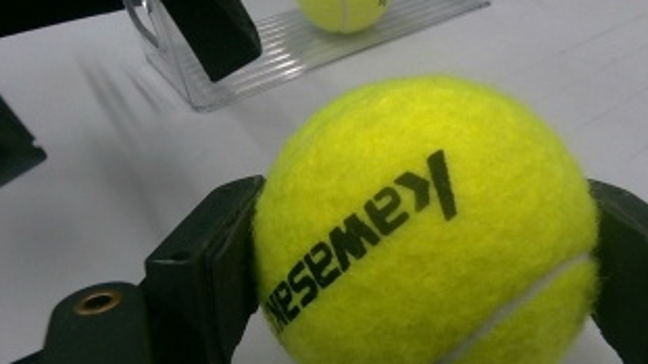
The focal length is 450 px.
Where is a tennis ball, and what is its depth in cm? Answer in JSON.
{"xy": [426, 213], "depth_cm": 6.9}
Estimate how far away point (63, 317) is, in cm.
6.2
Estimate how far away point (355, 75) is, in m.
0.277
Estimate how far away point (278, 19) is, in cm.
28.8
